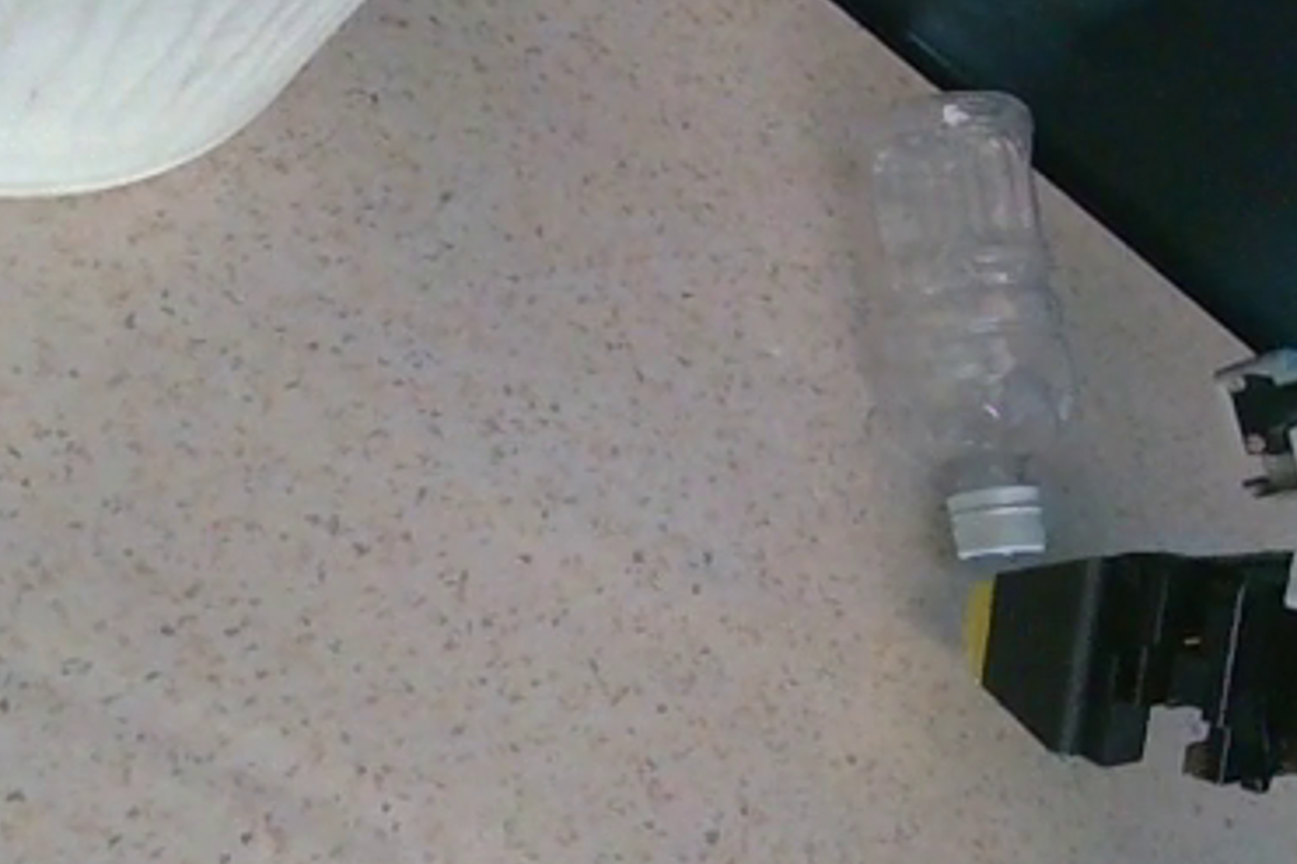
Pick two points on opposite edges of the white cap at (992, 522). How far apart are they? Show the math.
Real size ≈ 3.1 cm
Endpoints: (952, 522), (1043, 522)
Size in the image = 1043 − 952 = 91 px
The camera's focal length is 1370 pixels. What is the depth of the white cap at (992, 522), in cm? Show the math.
Distance = focal length × real size ÷ size in the image = 1370 × 3.1 ÷ 91 = 46.7 cm
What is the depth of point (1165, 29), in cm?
56.0
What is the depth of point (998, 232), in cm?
47.1
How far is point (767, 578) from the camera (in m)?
0.44
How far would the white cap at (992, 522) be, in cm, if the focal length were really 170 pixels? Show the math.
Distance = focal length × real size ÷ size in the image = 170 × 3.1 ÷ 91 = 5.8 cm
